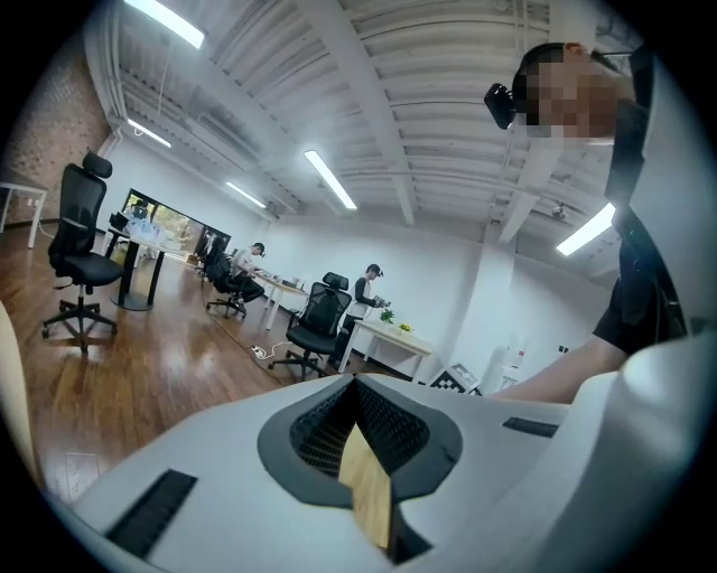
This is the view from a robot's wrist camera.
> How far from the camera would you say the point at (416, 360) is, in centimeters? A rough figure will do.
259 centimeters
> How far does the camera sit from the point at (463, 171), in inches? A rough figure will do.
67 inches
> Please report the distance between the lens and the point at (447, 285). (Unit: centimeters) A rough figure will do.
255 centimeters
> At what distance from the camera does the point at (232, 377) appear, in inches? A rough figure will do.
45 inches
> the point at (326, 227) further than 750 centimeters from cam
no
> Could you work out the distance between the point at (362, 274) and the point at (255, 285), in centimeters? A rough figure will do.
191 centimeters
